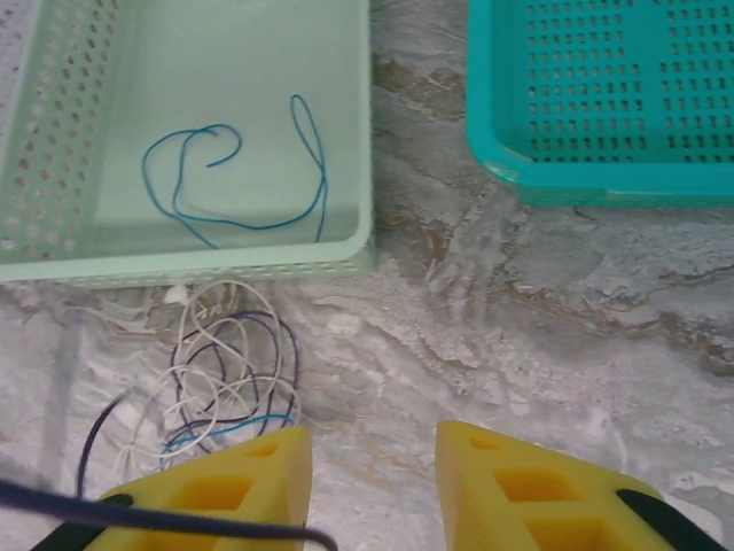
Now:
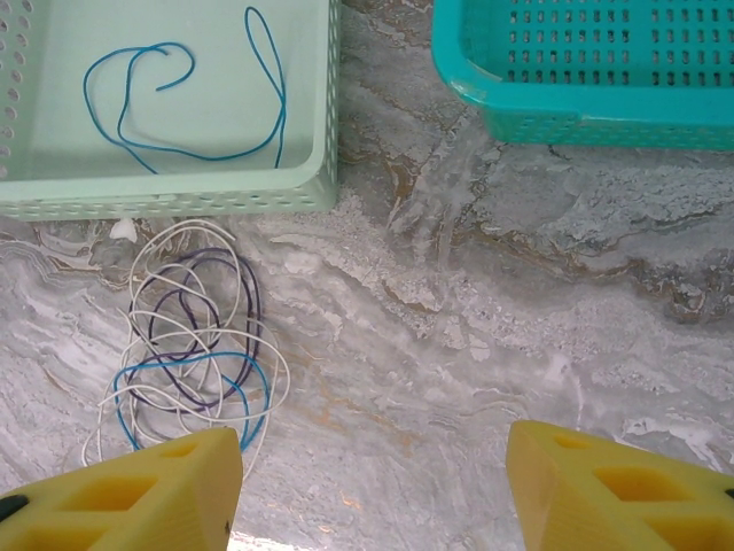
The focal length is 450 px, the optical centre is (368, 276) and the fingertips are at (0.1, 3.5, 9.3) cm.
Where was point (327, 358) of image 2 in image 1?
[371, 415]
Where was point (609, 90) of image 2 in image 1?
[630, 166]
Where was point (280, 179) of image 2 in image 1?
[329, 251]
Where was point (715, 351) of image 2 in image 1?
out of view
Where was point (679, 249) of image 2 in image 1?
[709, 302]
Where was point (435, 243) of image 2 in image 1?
[470, 302]
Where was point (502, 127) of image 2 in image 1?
[531, 195]
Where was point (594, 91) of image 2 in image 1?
[616, 168]
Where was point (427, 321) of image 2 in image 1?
[466, 378]
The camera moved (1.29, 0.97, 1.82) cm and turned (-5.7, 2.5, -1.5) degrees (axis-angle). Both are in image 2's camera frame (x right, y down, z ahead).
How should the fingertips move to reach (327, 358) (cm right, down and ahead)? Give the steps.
Match in image 1: (371, 415)
Lens distortion: small
With the camera's turn undone = (371, 415) rotated by (5.7, -2.5, 1.5) degrees = (349, 367)
Shift in x = 349 - 327 = 22 px
Pixels from centre = 349 - 368 = -19 px
Depth = (focal length * move right - pixels from centre * move ahead) / shift = (450 * 1.29 - (-19) * 1.82) / 22 = (580.5 - (-34.58)) / 22 = 615.08 / 22 = 28.0 cm
Right of the camera = (x - centre x) * depth / focal length = (327 - 368) * 28.0 / 450 = -2.6 cm
Down from the camera = (y - centre y) * depth / focal length = (358 - 276) * 28.0 / 450 = 5.1 cm
Offset = (right, down, depth) - fingertips = (-2.6, 5.1, 28.0) - (0.1, 3.5, 9.3) = (-2.7, 1.6, 18.7) cm
If I closed now, would that point be between the fingertips? no
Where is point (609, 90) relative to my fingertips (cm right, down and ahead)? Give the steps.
Match in image 1: (630, 166)
Lens distortion: small
With the camera's turn undone = (630, 166) rotated by (5.7, -2.5, 1.5) degrees = (615, 127)
Shift in y = 127 - 90 = 37 px
Pixels from centre = 127 - 276 = -149 px
Depth = (focal length * move down - pixels from centre * move ahead) / shift = (450 * 0.97 - (-149) * 1.82) / 37 = (436.5 - (-271.18)) / 37 = 707.68 / 37 = 19.1 cm
Right of the camera ≈ 10.4 cm
Down from the camera ≈ -8.0 cm
Offset = (right, down, depth) - fingertips = (10.4, -8.0, 19.1) - (0.1, 3.5, 9.3) = (10.3, -11.5, 9.8) cm
If I closed now, would that point be between the fingertips? no
